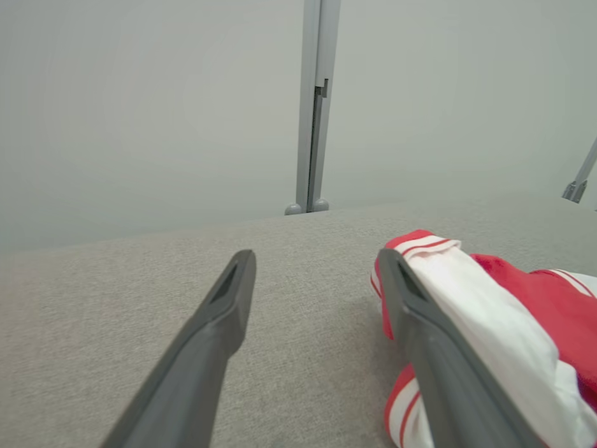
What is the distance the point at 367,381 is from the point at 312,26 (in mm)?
559

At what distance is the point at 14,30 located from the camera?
0.417 m

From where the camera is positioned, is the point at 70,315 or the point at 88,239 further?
the point at 88,239

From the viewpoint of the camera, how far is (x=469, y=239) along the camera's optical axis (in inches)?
14.53

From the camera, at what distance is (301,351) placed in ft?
0.723

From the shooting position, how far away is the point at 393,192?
0.794 m

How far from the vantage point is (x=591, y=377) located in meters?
0.144

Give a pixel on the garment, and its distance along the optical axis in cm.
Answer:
(554, 350), 11.8 cm

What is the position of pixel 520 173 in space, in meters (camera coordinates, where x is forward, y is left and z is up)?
(0.910, -0.686, 0.155)

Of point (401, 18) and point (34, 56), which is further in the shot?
point (401, 18)

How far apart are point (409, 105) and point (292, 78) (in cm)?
27.9

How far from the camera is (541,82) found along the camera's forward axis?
0.749 metres

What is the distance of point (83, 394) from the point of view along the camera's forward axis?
0.632 feet

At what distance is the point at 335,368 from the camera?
0.210 metres

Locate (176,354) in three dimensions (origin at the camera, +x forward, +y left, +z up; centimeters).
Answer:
(7.1, 2.6, -2.8)

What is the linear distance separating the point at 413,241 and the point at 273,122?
1.619ft

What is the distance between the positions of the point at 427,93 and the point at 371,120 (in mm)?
146

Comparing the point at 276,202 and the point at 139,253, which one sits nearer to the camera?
the point at 139,253
